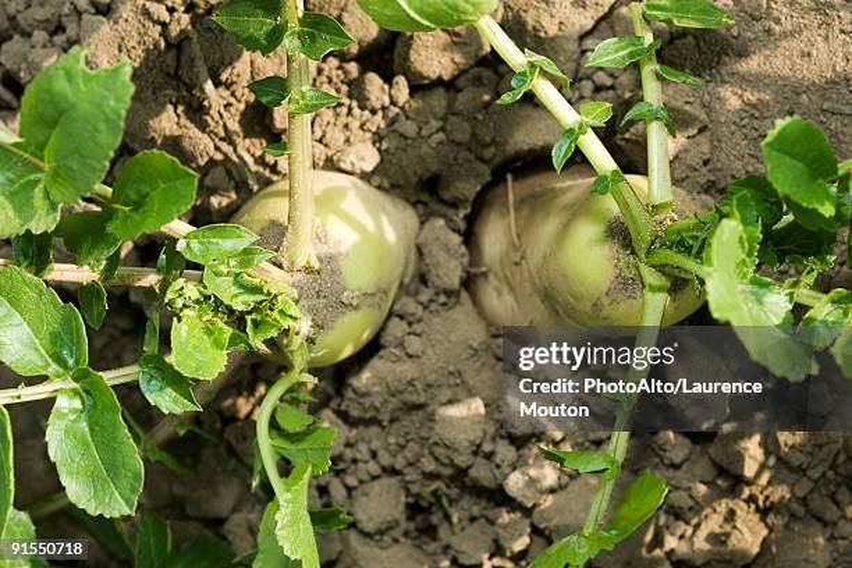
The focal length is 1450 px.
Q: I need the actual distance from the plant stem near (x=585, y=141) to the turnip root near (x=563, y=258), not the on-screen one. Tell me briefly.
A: Just about 54 mm.
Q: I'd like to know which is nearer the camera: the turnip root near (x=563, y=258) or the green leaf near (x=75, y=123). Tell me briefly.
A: That's the green leaf.
